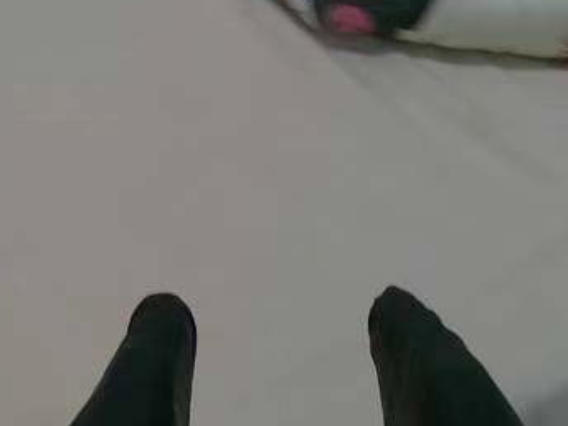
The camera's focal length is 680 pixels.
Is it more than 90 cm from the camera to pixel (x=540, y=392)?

No

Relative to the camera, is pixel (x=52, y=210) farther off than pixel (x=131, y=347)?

Yes

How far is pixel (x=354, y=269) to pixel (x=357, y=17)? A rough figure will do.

23 cm

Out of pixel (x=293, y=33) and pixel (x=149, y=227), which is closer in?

Pixel (x=149, y=227)

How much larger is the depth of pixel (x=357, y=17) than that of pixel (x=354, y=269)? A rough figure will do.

11 cm

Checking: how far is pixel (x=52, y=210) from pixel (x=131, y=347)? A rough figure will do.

41 cm

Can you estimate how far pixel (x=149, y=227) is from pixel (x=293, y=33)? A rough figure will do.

24 cm

